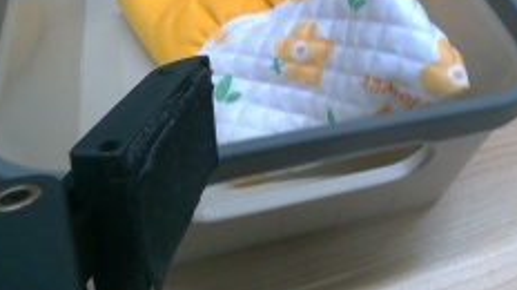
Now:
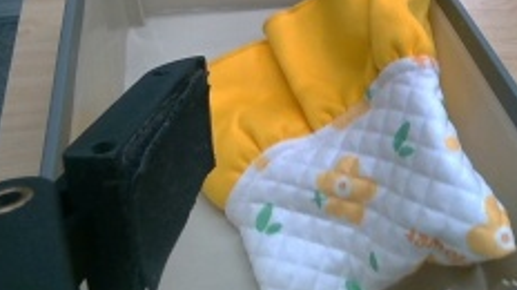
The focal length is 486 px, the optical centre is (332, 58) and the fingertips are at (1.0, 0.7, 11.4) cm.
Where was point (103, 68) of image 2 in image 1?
out of view
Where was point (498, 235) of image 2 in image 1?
[450, 72]
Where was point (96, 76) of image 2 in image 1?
out of view
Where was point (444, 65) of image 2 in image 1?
out of view
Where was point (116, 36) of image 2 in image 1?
out of view
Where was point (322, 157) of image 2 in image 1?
[280, 27]
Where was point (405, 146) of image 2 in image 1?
out of view
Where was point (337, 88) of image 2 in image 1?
out of view
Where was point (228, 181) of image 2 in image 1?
[186, 55]
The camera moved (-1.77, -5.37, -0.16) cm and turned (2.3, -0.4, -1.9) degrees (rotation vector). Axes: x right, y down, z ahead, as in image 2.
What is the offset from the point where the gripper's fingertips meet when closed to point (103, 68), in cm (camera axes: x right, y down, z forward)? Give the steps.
In image 1: out of view, so can't triangulate
Depth by eye: about 25.3 cm
Right of the camera = (x - centre x) * depth / focal length = (103 - 332) * 25.3 / 486 = -11.9 cm
Down from the camera = (y - centre y) * depth / focal length = (68 - 58) * 25.3 / 486 = 0.5 cm
Offset = (right, down, depth) - fingertips = (-11.9, 0.5, 25.3) - (1.0, 0.7, 11.4) = (-12.9, -0.2, 13.9) cm
Would closing now pinch that exact spot? no
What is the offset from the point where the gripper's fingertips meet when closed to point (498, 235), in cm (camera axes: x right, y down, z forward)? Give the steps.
In image 1: (450, 72)
Lens distortion: small
Corrected for the turn = (450, 72) rotated by (-2.3, 0.4, 1.9) degrees = (453, 96)
Parallax in y = 96 - 235 = -139 px
Pixels from centre = 96 - 58 = 38 px
Depth = (focal length * move down - pixels from centre * move ahead) / parallax = (486 * (-5.37) - 38 * (-0.16)) / (-139) = (-2609.82 - (-6.08)) / (-139) = -2603.74 / (-139) = 18.7 cm
Right of the camera = (x - centre x) * depth / focal length = (498 - 332) * 18.7 / 486 = 6.4 cm
Down from the camera = (y - centre y) * depth / focal length = (235 - 58) * 18.7 / 486 = 6.8 cm
Offset = (right, down, depth) - fingertips = (6.4, 6.8, 18.7) - (1.0, 0.7, 11.4) = (5.4, 6.1, 7.3) cm
Would closing now pinch that exact spot? no
